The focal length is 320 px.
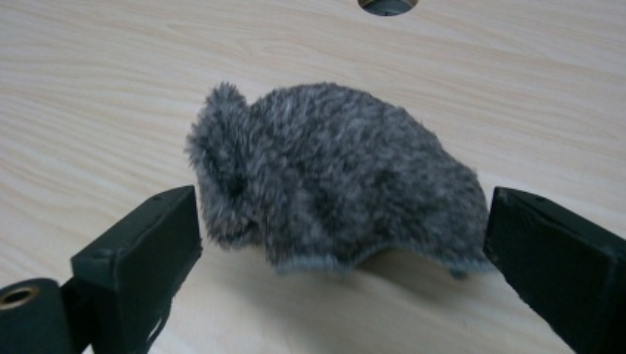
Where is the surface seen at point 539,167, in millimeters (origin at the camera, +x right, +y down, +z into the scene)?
(129, -5, 181)

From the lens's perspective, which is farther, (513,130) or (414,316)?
(513,130)

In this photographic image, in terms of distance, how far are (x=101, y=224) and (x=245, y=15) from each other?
20.1 cm

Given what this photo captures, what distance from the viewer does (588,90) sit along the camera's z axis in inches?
7.96

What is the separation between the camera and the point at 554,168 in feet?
0.590

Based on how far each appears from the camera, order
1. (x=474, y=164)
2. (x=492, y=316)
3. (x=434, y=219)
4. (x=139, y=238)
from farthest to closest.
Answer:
(x=474, y=164) > (x=492, y=316) > (x=434, y=219) > (x=139, y=238)

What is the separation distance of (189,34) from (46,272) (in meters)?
0.203

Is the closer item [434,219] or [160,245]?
[160,245]

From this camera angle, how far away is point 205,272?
0.567 feet

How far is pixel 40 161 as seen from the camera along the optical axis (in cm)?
22.3

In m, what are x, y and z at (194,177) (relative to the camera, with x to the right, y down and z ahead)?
(-0.075, 0.001, 0.203)

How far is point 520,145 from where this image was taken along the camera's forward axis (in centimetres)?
18.9

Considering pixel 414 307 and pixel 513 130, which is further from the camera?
pixel 513 130

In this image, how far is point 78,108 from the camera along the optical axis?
0.800ft

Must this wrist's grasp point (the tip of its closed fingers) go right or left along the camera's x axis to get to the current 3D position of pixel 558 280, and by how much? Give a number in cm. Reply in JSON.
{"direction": "right", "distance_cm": 4.4}

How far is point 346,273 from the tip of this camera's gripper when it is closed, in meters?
0.069

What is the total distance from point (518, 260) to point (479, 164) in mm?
119

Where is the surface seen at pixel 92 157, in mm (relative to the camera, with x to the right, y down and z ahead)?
(-152, -13, 220)

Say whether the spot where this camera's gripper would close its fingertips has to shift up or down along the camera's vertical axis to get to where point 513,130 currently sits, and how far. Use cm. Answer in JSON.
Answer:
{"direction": "up", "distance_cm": 3.5}

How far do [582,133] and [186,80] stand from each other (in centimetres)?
26.7

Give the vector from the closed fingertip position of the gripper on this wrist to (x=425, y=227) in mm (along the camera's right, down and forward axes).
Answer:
(31, 11, -1)

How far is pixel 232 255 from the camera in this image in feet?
0.576

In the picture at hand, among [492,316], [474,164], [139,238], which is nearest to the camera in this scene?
[139,238]

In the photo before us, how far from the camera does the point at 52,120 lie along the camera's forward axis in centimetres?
24.1

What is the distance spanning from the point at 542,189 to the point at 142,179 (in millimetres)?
238

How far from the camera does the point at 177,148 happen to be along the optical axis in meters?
0.215

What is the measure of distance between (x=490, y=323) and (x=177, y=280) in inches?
5.53
